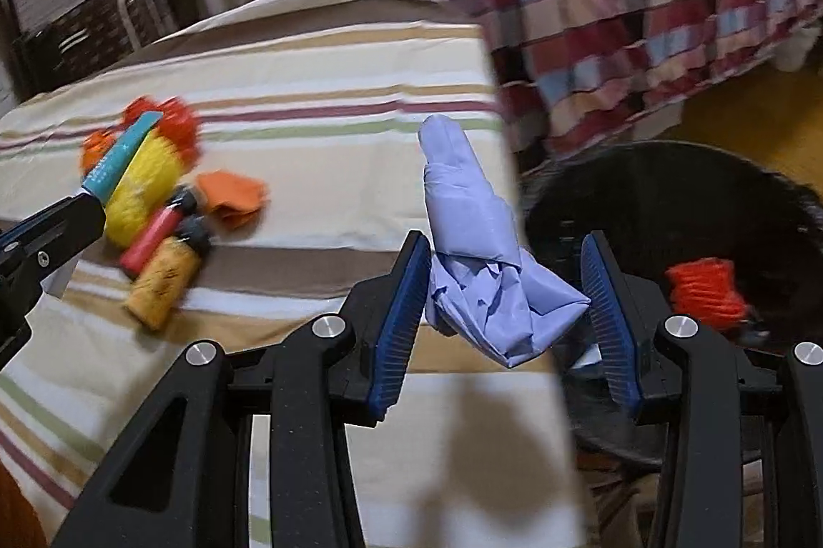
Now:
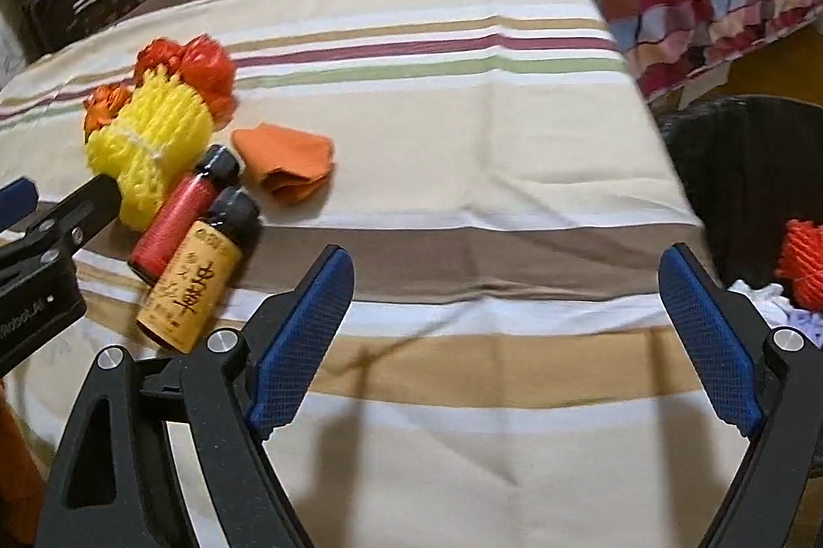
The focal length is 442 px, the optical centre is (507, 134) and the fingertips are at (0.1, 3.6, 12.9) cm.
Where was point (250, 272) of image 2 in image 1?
[202, 276]
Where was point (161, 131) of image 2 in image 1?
[143, 173]
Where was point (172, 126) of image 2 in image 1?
[151, 169]
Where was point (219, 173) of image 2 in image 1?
[186, 205]
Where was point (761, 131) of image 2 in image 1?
[652, 172]
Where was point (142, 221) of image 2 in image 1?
[127, 238]
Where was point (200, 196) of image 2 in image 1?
[170, 221]
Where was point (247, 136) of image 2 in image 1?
[207, 178]
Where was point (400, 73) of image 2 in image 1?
[322, 132]
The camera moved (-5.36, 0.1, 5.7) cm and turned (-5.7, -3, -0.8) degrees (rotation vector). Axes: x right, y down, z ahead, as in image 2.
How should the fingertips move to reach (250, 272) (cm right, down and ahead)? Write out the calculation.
Match in image 1: (202, 276)
Lens distortion: too large to triangulate
Estimated depth ≈ 14.5 cm
Right of the camera ≈ -10.0 cm
Down from the camera ≈ 5.4 cm
Offset = (right, down, depth) − fingertips = (-10.0, 5.4, 14.5) − (0.1, 3.6, 12.9) = (-10.1, 1.8, 1.6) cm
Between the fingers? no
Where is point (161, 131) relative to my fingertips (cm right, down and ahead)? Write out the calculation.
Match in image 1: (143, 173)
Lens distortion: too large to triangulate
Estimated depth ≈ 15.4 cm
Right of the camera ≈ -15.6 cm
Down from the camera ≈ -0.1 cm
Offset = (right, down, depth) − fingertips = (-15.6, -0.1, 15.4) − (0.1, 3.6, 12.9) = (-15.7, -3.7, 2.5) cm
Between the fingers? no
